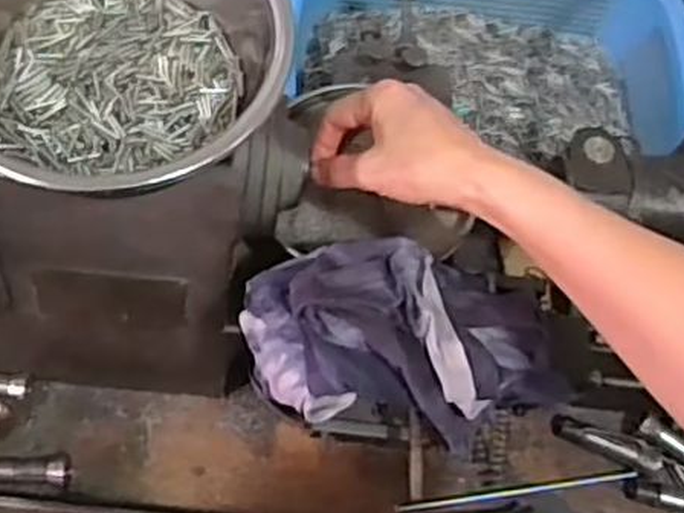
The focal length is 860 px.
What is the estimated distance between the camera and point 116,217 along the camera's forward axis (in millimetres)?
479

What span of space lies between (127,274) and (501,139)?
14.32 inches

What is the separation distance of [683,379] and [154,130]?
276mm

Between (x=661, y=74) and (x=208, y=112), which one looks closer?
(x=208, y=112)

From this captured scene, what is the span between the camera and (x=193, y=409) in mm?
684

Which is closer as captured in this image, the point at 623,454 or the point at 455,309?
the point at 455,309

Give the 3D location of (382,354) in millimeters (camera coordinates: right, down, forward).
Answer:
(21, 53, 469)

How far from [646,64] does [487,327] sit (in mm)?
428

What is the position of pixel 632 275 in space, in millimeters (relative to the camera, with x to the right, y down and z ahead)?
(125, 8, 385)

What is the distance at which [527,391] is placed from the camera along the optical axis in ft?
1.614

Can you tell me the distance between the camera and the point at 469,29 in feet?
2.670

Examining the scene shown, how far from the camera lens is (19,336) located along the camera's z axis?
60.6 centimetres

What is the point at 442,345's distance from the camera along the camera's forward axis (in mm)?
465

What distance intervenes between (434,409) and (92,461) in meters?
0.316

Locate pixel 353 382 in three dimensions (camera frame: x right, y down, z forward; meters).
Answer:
(0.006, 0.068, 0.469)

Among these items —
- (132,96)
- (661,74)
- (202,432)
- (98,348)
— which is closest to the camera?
(132,96)

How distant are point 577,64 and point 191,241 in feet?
1.571

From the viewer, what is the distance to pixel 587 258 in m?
0.400

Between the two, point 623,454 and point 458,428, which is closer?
point 458,428

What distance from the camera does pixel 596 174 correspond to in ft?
1.682

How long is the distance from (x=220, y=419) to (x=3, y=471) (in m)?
0.169

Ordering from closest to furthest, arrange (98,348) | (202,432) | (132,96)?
(132,96)
(98,348)
(202,432)

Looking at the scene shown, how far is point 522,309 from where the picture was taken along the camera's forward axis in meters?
0.500
